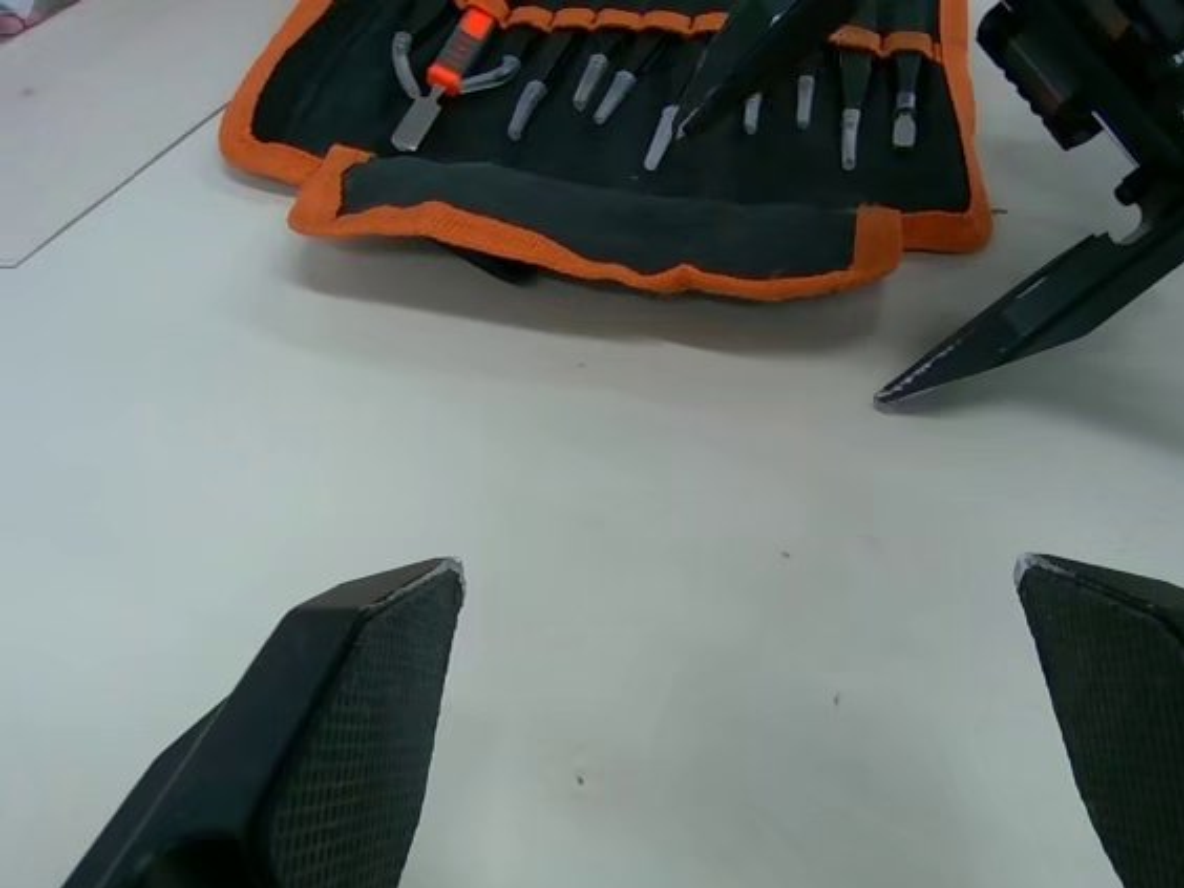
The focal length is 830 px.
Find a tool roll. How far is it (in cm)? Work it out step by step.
Position in the image: (488, 127)
Edges: (223, 150), (973, 150)
Size in pixels = 973 − 223 = 750 px
Real size ≈ 21.0 cm
Depth = focal length × real size ÷ size in pixels = 830 × 21.0 ÷ 750 = 23.2 cm
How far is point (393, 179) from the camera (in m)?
0.202
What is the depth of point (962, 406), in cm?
17.3
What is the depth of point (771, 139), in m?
0.231
